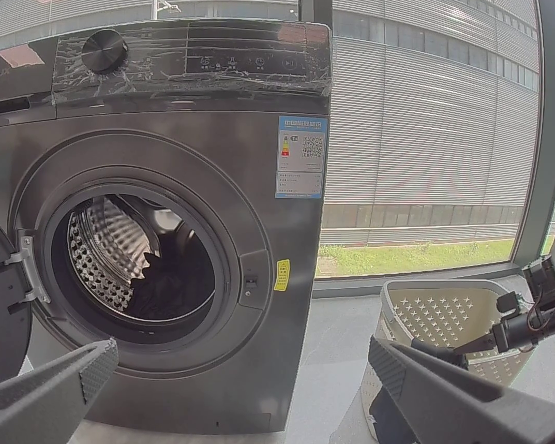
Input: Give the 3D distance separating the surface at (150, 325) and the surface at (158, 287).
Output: 3.2 inches
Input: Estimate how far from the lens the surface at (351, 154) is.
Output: 39.9 inches
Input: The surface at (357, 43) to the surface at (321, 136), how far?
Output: 31.7 inches
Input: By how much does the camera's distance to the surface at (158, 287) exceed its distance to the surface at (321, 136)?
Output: 6.8 inches
